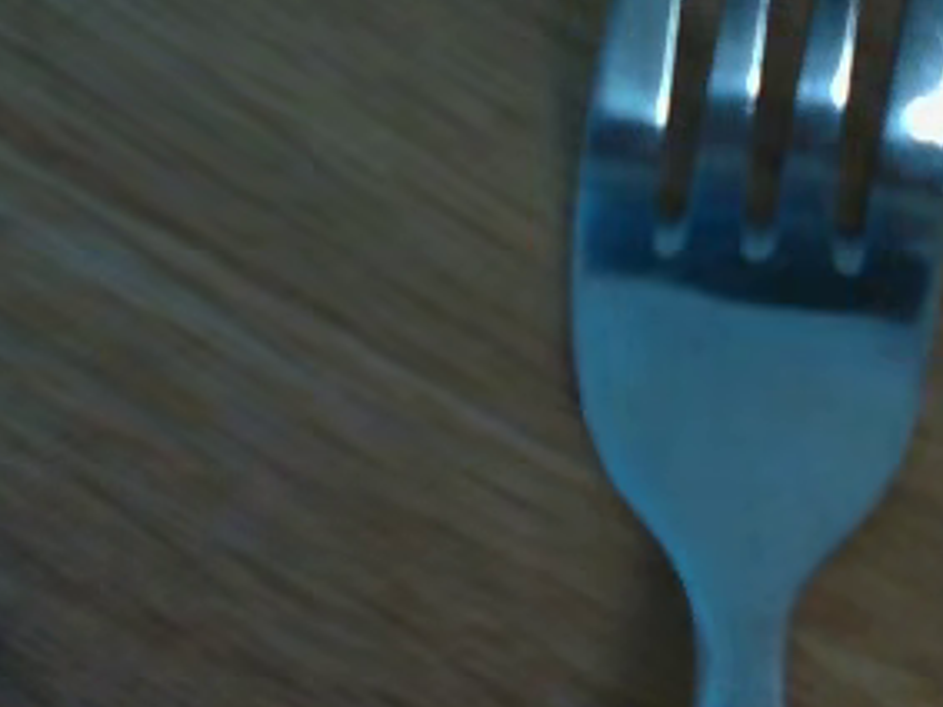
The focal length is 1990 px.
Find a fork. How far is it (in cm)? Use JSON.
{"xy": [748, 345], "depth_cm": 14.9}
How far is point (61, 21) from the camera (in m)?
0.16
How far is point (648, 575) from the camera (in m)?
0.15
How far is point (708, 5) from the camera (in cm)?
15.4
